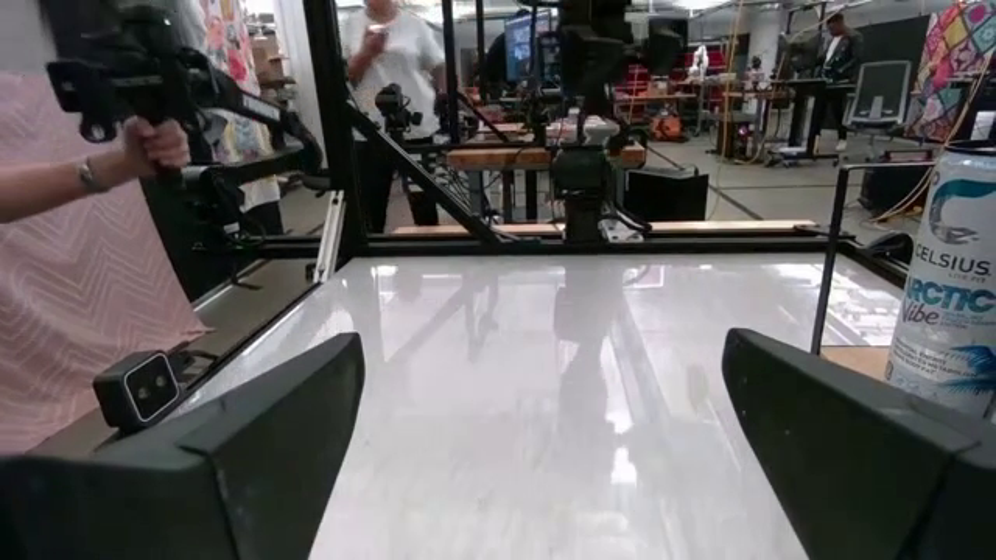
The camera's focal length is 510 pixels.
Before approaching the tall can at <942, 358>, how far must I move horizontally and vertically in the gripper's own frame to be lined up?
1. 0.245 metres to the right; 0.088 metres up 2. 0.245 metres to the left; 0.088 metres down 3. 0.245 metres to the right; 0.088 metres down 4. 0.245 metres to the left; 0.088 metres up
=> 3
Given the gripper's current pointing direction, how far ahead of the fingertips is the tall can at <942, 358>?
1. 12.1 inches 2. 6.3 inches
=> 2
